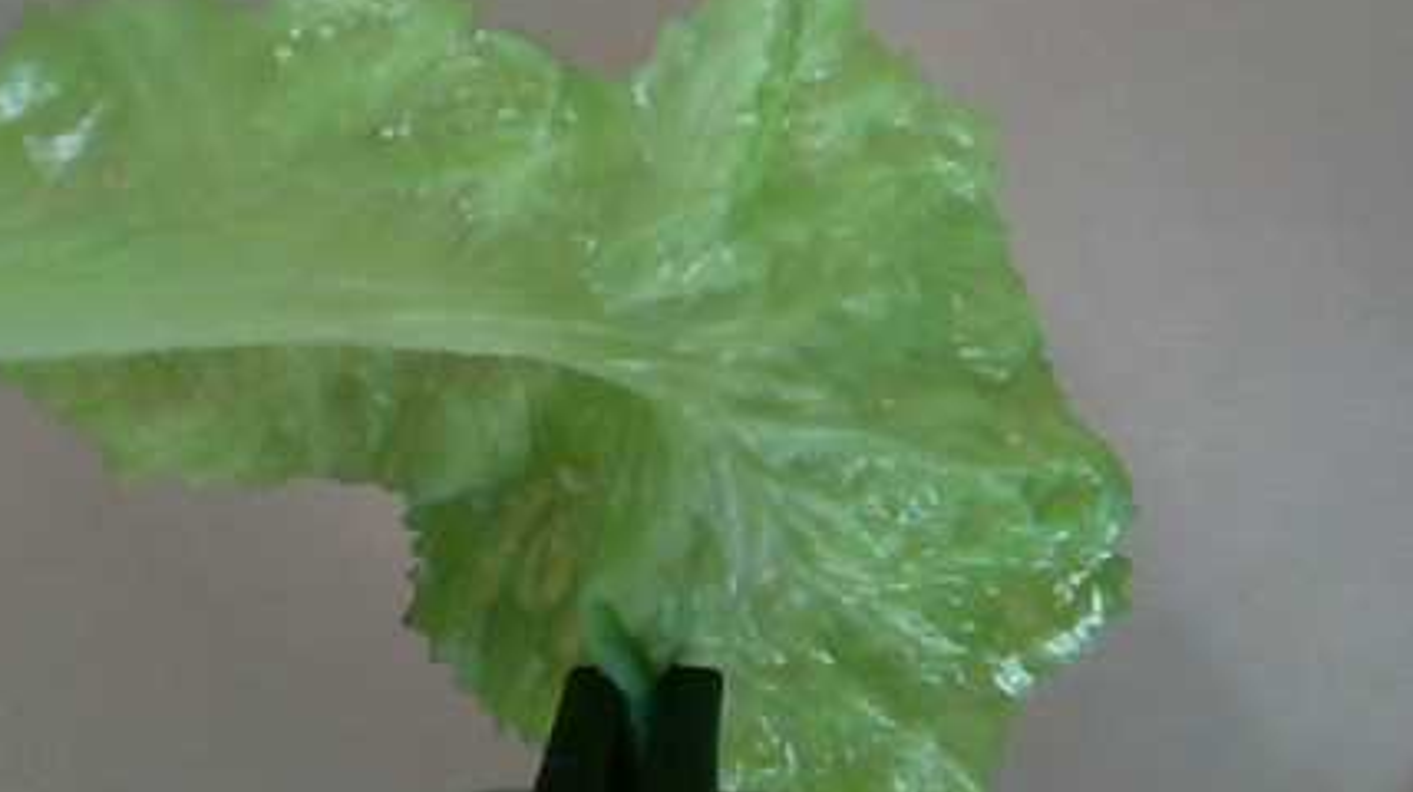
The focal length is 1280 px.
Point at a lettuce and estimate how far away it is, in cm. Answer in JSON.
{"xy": [678, 334], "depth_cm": 13.6}
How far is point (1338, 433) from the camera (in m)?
0.274
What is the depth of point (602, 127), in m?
0.133
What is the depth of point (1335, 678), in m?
0.288
